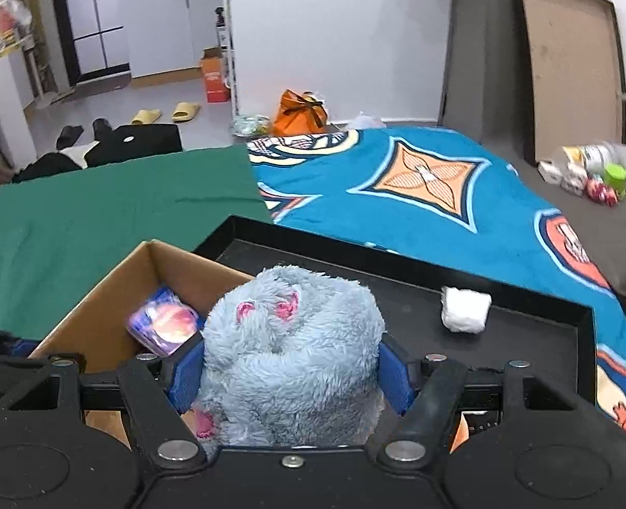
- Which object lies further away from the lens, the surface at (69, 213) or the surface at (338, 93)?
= surface at (338, 93)
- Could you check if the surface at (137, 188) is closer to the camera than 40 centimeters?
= No.
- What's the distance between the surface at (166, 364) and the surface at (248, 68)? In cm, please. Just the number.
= 154
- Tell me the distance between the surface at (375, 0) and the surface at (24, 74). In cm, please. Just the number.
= 264
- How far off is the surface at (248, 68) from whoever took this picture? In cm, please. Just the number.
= 141
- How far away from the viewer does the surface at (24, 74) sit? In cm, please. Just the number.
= 212
